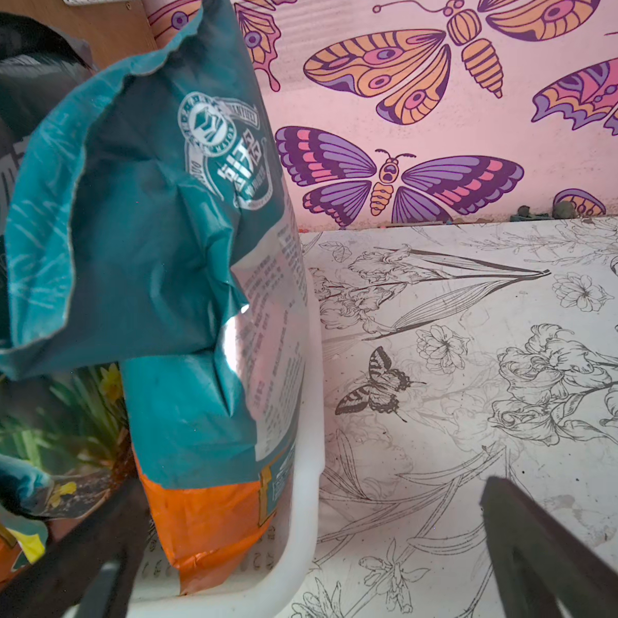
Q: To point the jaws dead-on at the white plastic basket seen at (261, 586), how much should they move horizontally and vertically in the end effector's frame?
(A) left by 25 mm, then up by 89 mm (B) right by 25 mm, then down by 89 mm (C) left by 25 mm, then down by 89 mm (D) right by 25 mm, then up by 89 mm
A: (C)
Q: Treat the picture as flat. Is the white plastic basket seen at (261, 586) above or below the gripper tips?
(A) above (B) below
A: (B)
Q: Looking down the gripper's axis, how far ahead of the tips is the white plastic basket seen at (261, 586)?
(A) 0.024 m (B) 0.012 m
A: (A)
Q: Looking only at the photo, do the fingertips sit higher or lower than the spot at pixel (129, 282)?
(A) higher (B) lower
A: (B)
